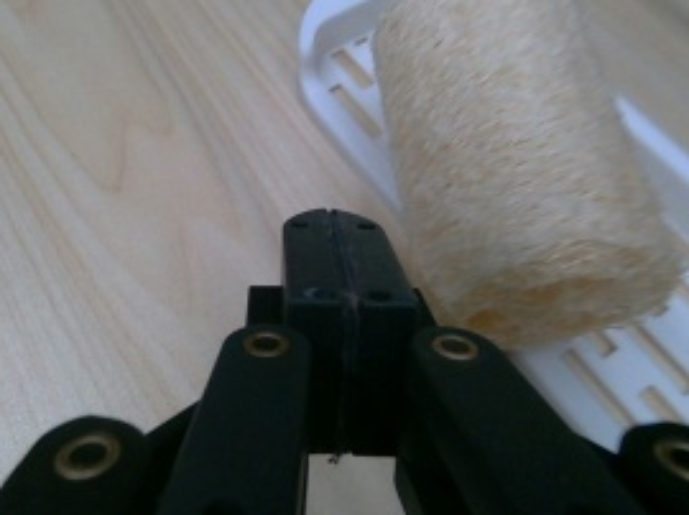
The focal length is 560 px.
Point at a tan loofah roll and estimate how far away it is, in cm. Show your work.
Location: (542, 238)
Edges: (402, 191), (614, 110)
Size in the image = sqrt((614 - 402)**2 + (191 - 110)**2) = 227 px
Actual size ~ 4.2 cm
Depth = focal length * actual size / size in the image = 560 * 4.2 / 227 = 10.4 cm
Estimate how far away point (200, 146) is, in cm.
16.2
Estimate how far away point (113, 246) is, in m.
0.15
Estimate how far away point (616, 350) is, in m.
0.13
